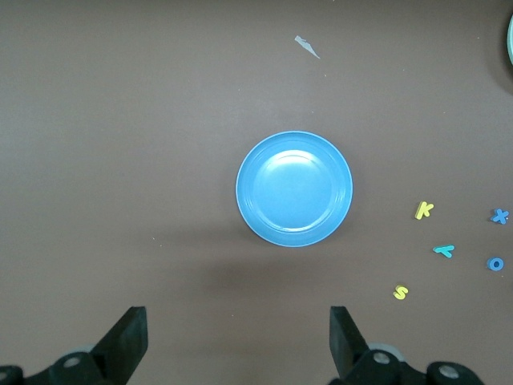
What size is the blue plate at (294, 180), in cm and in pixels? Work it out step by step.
Actual span ≈ 19.8 cm
Opposite edges: (236, 188), (352, 188)
Span in pixels = 352 − 236 = 116 px
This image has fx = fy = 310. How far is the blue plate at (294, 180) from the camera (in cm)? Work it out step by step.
Depth = focal length × actual span ÷ span in pixels = 310 × 19.8 ÷ 116 = 52.9 cm
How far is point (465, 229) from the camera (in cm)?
56.2
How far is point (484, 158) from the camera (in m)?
0.550
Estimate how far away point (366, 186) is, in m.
0.552
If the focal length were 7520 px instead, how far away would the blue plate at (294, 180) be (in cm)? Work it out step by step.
Depth = focal length × actual span ÷ span in pixels = 7520 × 19.8 ÷ 116 = 1283.6 cm
